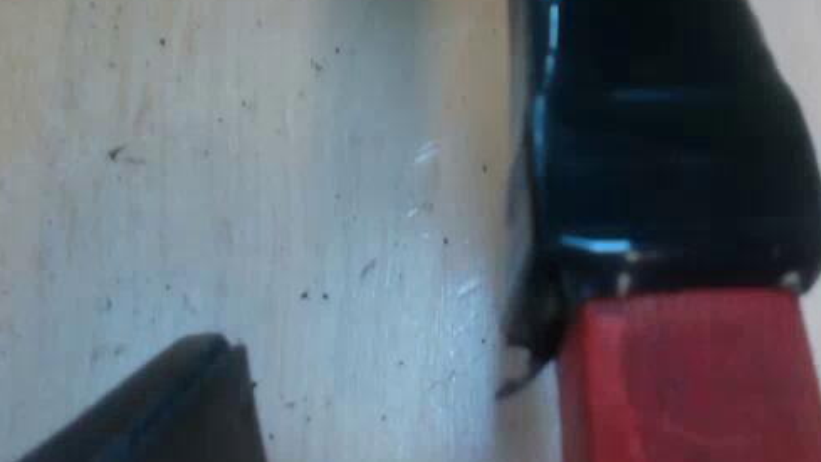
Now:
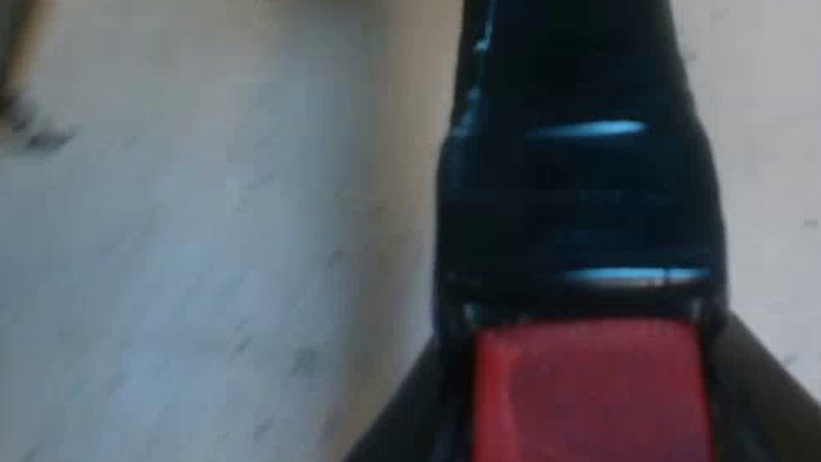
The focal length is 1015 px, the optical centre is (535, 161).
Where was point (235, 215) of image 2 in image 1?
hidden
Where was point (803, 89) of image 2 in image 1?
hidden
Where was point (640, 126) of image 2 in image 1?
moved
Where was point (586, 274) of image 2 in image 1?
moved
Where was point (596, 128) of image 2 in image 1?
moved
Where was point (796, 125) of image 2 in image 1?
hidden
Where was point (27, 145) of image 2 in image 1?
out of view
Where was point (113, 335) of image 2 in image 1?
out of view
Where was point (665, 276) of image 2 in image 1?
moved
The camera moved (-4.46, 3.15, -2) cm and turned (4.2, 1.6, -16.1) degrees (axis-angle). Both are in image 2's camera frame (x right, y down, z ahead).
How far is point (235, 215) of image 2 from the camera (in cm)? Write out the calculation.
Match in image 1: hidden, so can't triangulate
Depth ~ 23.6 cm
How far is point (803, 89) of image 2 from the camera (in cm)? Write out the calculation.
Match in image 1: hidden, so can't triangulate
Depth ~ 27.0 cm
